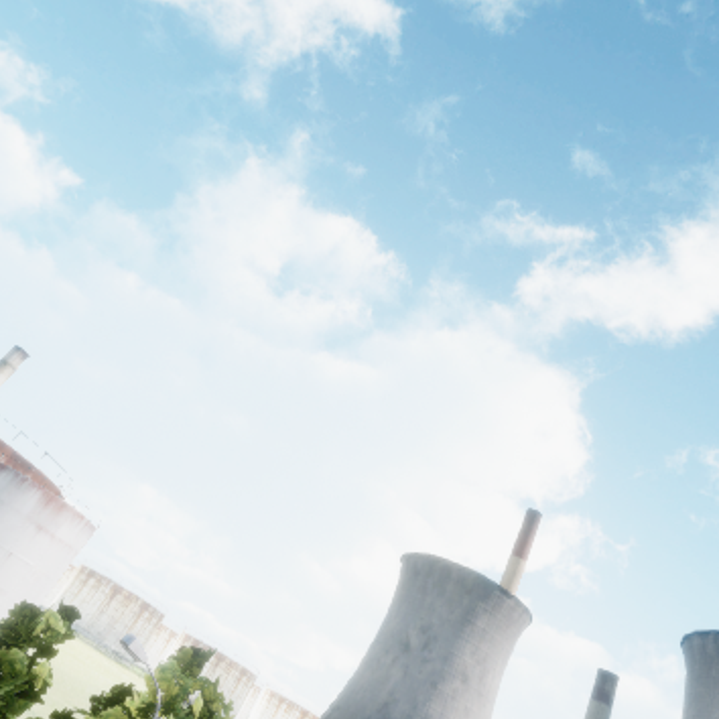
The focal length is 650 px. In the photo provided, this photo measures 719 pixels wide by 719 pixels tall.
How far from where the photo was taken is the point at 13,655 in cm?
3130

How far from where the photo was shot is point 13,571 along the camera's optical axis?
2340 inches

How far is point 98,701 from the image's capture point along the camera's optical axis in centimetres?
2958

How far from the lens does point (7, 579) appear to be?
59.1 meters

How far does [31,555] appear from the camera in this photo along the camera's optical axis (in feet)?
198

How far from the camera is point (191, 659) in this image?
79.4 feet

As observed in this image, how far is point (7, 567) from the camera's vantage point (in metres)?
59.1

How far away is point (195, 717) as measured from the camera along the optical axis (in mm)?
23263

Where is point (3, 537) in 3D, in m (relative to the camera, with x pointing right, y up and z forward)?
(-30.97, -15.22, 59.19)

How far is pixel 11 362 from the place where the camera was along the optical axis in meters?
59.8
